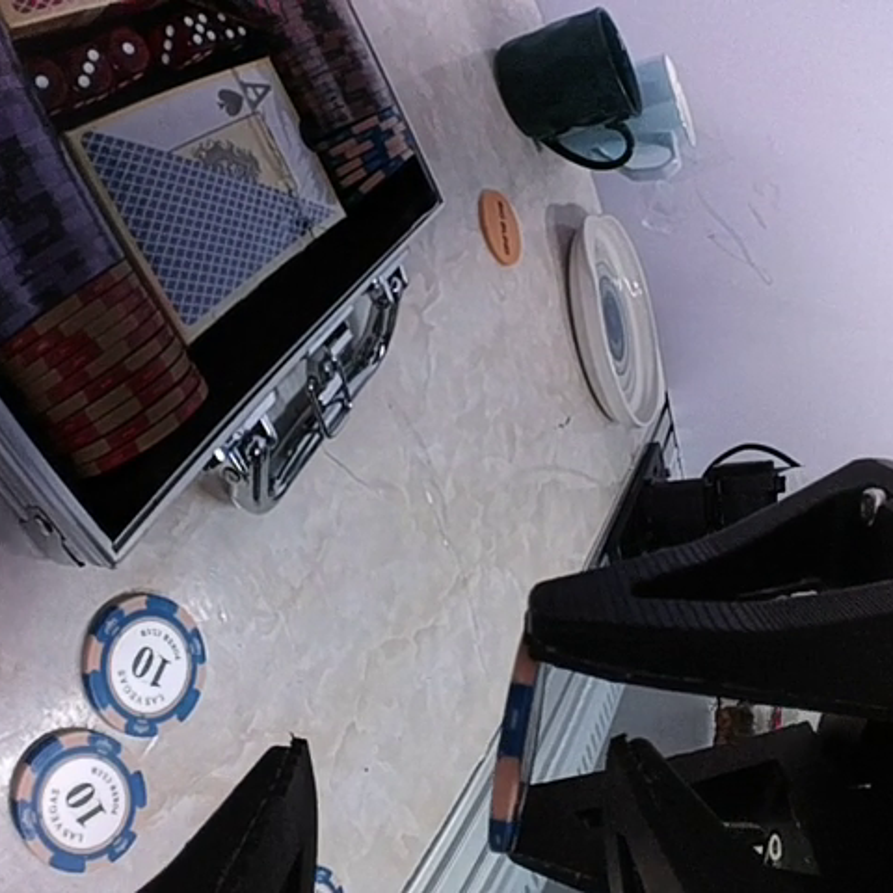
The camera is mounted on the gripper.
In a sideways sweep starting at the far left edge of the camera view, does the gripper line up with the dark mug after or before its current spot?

after

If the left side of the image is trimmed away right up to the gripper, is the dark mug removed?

no

